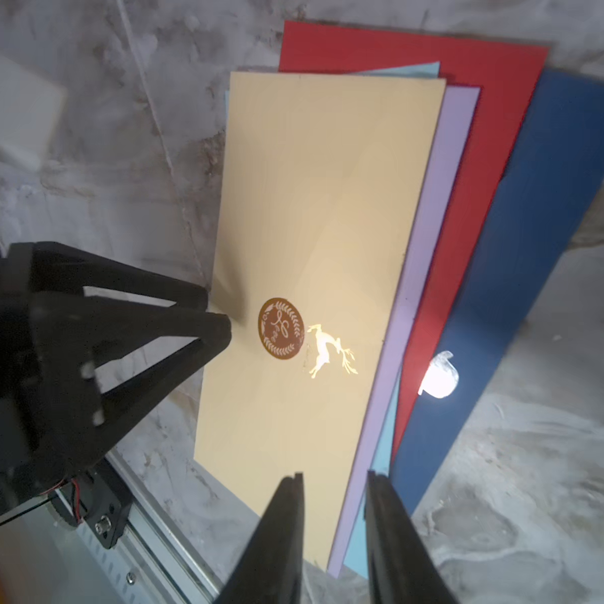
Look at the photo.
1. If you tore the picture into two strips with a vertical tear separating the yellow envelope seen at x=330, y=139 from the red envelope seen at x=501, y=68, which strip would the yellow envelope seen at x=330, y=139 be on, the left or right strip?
left
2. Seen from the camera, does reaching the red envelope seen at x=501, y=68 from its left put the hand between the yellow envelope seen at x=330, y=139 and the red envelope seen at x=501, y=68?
yes
